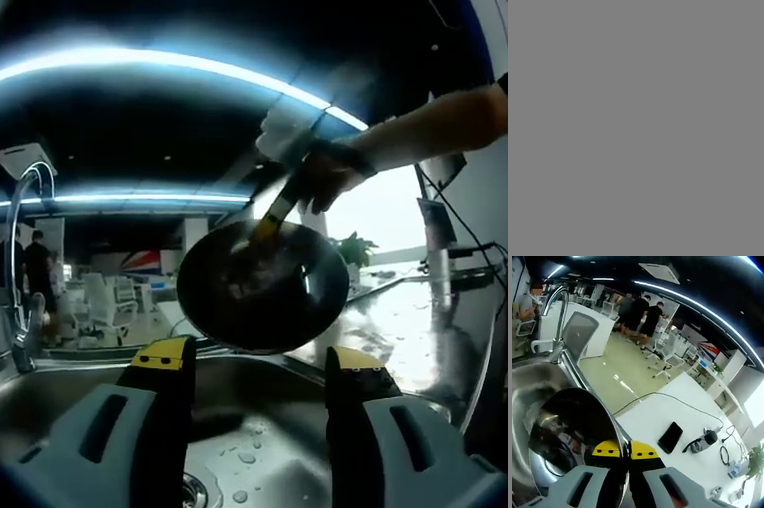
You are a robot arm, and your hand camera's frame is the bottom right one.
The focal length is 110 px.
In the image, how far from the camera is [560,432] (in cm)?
14.7

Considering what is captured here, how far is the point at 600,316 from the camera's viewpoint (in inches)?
60.39

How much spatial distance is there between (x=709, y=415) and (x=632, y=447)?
0.910 meters

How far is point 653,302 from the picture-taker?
3.539 metres

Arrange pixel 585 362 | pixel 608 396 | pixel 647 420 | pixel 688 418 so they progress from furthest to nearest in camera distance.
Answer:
pixel 585 362, pixel 608 396, pixel 688 418, pixel 647 420

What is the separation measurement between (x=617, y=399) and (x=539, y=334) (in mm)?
1396

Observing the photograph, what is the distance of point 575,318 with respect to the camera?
718 mm

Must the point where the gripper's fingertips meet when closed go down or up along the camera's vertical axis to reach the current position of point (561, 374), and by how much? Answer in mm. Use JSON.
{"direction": "up", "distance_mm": 93}

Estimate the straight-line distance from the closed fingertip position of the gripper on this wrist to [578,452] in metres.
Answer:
0.111

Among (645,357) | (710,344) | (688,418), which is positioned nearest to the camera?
(688,418)

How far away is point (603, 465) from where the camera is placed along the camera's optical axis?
0.058 m

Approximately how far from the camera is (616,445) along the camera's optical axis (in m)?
0.087

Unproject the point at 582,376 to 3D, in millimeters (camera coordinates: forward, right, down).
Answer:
(374, -203, -22)

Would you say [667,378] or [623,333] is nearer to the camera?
[667,378]

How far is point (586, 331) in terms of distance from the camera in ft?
2.175

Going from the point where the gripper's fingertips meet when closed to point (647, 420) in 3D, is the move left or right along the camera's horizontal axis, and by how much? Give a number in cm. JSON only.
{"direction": "right", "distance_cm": 4.2}

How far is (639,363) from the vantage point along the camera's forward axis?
2.599 m

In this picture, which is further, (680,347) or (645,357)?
(680,347)

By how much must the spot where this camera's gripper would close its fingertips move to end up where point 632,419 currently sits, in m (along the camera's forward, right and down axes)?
(0.280, -0.019, 0.083)

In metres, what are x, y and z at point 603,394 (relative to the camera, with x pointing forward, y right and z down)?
(1.424, -0.456, 0.171)

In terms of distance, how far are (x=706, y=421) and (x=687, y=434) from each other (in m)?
0.317

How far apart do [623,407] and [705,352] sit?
14.891ft

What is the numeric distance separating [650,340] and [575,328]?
2.806 m

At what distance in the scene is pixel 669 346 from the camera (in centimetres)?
206.5

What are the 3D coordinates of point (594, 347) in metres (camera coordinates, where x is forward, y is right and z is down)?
(1.730, -0.737, -0.596)

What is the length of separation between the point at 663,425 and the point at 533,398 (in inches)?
23.48

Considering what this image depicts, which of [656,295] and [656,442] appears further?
[656,295]
